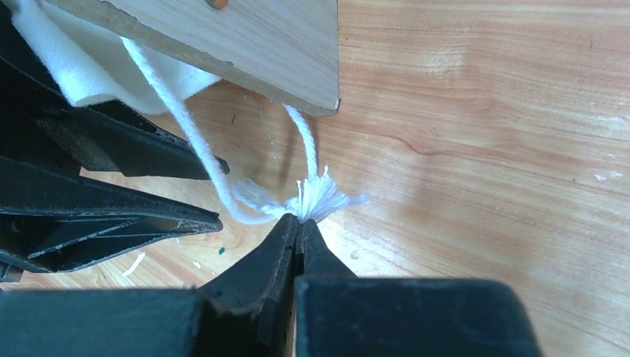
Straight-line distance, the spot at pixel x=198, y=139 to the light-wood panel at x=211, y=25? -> 0.044 m.
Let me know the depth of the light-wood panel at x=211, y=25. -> 0.131 m.
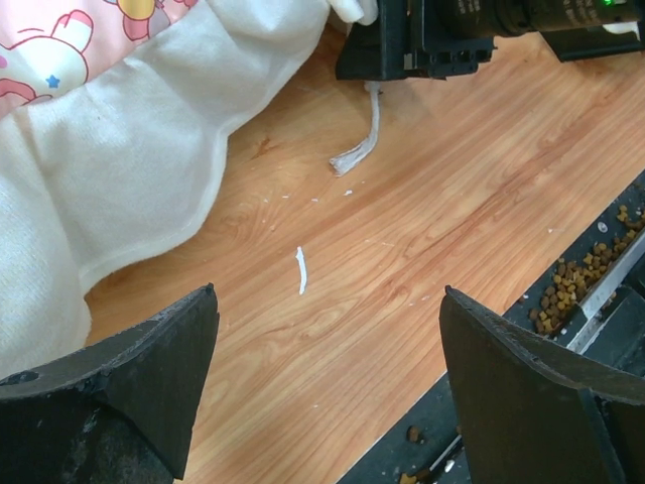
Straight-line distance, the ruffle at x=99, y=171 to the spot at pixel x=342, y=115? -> 0.220 m.
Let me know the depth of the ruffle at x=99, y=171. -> 0.175 m.
